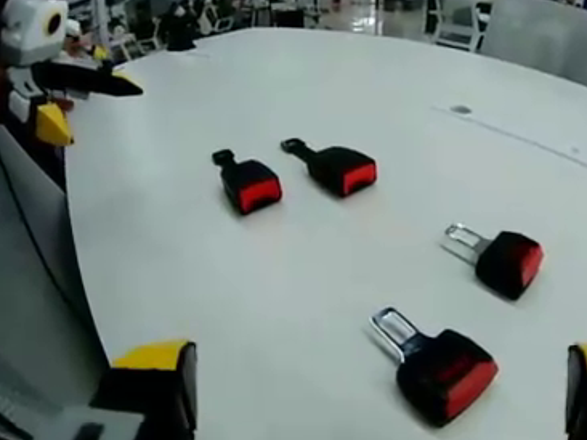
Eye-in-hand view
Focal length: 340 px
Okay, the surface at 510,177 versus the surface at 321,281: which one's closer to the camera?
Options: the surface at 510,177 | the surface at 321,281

the surface at 321,281

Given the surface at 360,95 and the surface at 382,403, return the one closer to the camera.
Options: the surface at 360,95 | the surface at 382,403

the surface at 382,403

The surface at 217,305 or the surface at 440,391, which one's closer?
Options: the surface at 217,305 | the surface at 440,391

the surface at 440,391

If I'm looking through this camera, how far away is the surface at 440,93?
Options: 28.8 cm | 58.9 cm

58.9 cm

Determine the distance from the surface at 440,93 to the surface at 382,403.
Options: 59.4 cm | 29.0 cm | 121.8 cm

59.4 cm

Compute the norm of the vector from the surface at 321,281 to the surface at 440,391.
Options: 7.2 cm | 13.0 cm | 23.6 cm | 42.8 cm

13.0 cm

